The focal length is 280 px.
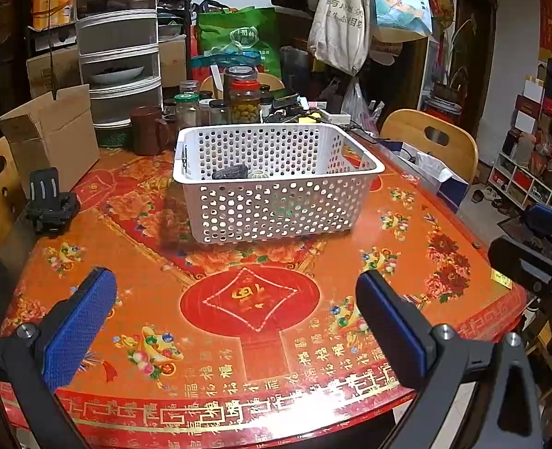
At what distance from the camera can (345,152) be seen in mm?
506

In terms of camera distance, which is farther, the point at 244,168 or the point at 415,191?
the point at 415,191

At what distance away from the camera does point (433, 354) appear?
68 millimetres

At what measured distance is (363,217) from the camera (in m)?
0.518

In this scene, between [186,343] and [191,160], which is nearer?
[186,343]

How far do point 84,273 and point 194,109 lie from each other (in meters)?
0.460

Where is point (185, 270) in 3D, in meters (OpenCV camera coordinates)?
(-0.125, 0.067, 0.383)

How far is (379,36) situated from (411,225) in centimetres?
79.7

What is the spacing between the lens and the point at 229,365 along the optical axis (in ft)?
0.927

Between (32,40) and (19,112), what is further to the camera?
(32,40)

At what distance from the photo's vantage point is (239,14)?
0.999 m

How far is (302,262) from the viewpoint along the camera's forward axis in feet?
1.375

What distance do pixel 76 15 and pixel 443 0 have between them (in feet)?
8.551

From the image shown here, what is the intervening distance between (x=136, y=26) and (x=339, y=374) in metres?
0.820

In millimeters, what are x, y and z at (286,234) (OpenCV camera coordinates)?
(16, 16, 435)

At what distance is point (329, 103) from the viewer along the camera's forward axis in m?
0.903

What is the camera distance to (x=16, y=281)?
0.293 m

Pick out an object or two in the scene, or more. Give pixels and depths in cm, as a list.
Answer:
- open cardboard box [55, 137]: 40.9 cm
- black clamp-like mount [52, 203]: 37.6 cm
- tiered food cover [119, 34]: 50.3 cm
- white perforated basket [276, 205]: 38.3 cm
